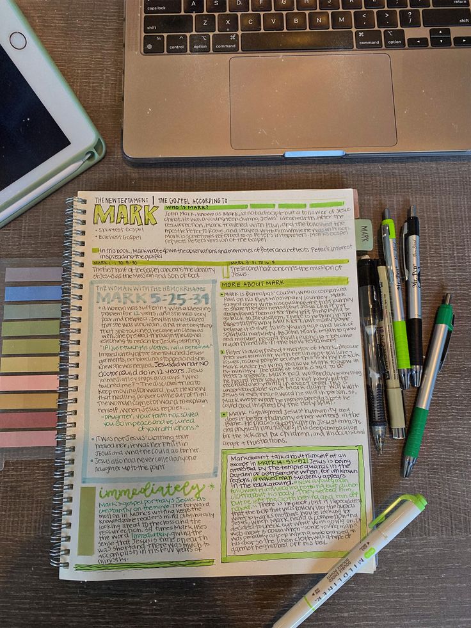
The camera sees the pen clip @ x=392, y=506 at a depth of 47.3 cm.
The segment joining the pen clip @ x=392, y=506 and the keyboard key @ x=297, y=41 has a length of 36.7 cm.
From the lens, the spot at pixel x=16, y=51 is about 46.3 cm away.
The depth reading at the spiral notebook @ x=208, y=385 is 48.5 cm.
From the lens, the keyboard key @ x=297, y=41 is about 51.8 cm away.
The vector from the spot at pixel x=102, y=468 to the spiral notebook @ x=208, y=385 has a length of 9.8 cm.
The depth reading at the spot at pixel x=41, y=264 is 50.8 cm.
